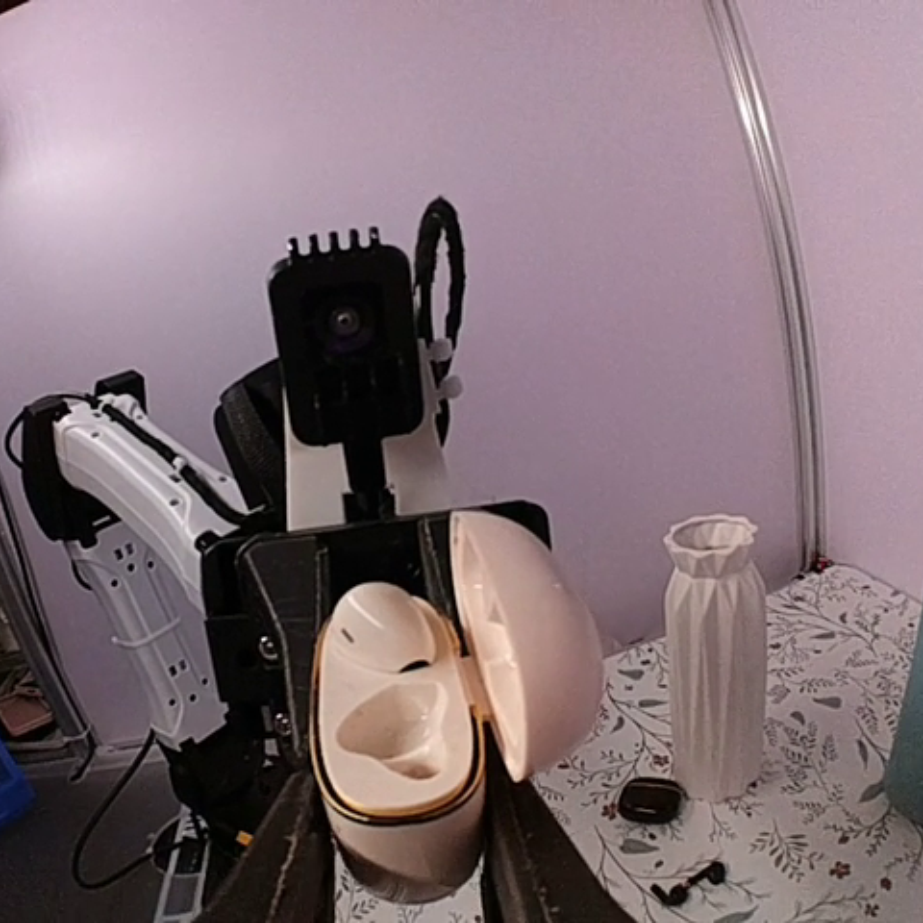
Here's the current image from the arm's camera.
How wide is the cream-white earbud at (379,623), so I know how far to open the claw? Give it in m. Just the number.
0.016
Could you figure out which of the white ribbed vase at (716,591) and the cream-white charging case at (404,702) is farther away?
white ribbed vase
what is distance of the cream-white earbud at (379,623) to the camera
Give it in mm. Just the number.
99
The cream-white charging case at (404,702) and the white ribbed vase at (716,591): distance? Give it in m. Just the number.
0.401
